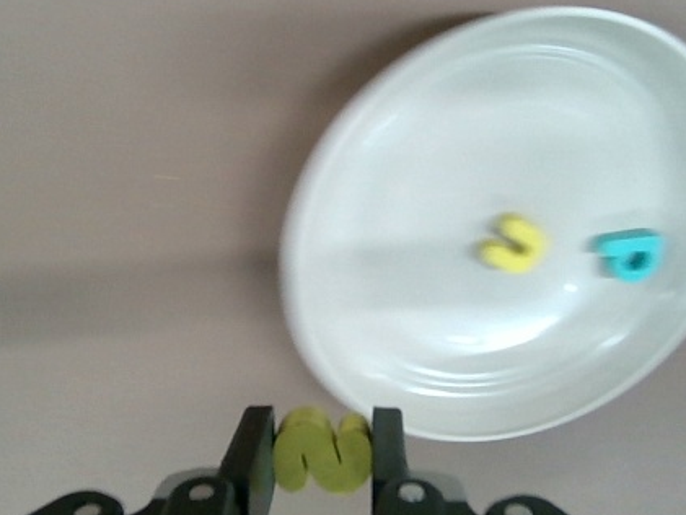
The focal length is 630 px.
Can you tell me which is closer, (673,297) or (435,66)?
(435,66)

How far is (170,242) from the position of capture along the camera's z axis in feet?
0.834

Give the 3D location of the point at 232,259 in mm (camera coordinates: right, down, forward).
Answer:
(-45, 1, 263)

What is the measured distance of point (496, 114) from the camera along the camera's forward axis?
0.246 metres

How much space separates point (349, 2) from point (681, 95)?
13.9 cm

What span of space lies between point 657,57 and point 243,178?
16.7 centimetres

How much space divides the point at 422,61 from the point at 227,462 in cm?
14.6

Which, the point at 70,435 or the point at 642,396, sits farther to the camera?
the point at 642,396

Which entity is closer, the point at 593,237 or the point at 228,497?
the point at 228,497

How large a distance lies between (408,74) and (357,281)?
9.2 cm

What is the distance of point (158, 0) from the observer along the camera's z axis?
211 millimetres

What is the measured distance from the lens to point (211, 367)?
11.29 inches

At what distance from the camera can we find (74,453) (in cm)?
29.7

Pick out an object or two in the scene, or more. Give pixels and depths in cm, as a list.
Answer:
- yellow letter (318, 450): 15.3 cm
- beige plate (380, 165): 24.6 cm

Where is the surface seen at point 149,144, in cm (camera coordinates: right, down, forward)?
(-7.2, -4.2, 23.4)

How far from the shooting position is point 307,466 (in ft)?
0.510

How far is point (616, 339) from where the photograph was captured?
0.304 meters

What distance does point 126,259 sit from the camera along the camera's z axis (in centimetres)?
25.5
